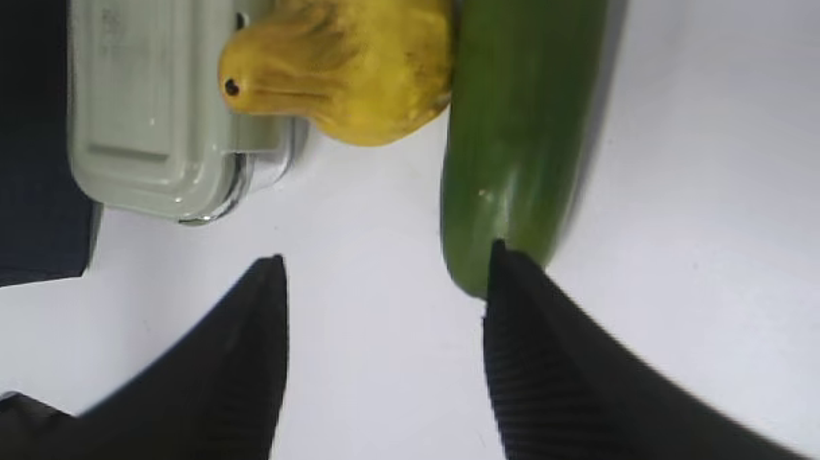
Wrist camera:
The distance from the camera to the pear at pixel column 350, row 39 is 20cm.
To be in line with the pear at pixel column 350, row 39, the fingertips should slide 1cm to the left.
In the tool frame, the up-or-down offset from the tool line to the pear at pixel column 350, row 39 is 2cm up.
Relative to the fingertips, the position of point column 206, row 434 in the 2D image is lower.
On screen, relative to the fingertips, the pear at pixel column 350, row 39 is higher.
